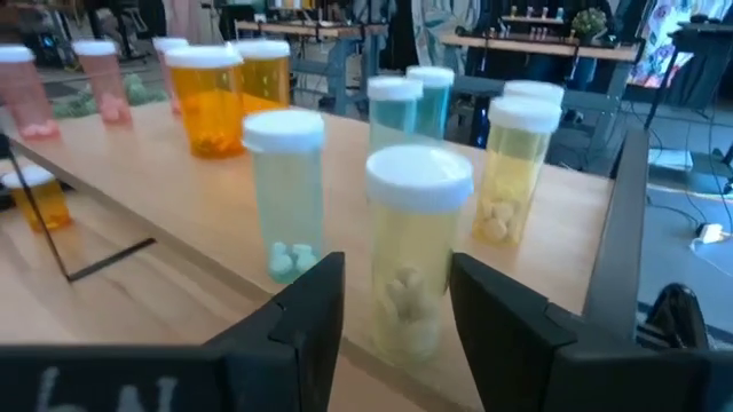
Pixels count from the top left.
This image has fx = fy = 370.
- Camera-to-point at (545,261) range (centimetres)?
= 16.2
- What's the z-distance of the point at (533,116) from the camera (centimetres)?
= 14.3
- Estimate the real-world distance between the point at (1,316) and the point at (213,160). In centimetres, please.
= 25.1
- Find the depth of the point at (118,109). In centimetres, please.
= 31.2
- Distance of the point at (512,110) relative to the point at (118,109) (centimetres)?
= 31.9
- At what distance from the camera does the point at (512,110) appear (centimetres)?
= 14.5
